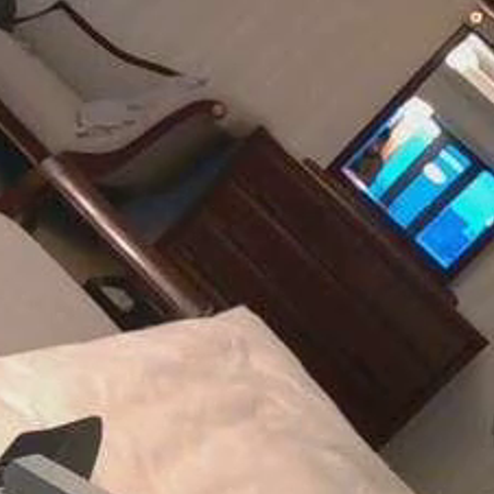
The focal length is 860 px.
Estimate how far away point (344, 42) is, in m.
3.641
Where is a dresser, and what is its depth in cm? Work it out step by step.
Position in the image: (276, 241)
Edge pixels: (212, 185), (437, 386)
Apparent span = √((437 - 212)² + (386 - 185)²) = 302 px
True span ≈ 110.2 cm
Distance = focal length · true span / apparent span = 860 · 110.2 / 302 = 313.8 cm
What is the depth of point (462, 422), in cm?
353.7
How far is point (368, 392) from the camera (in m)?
3.125
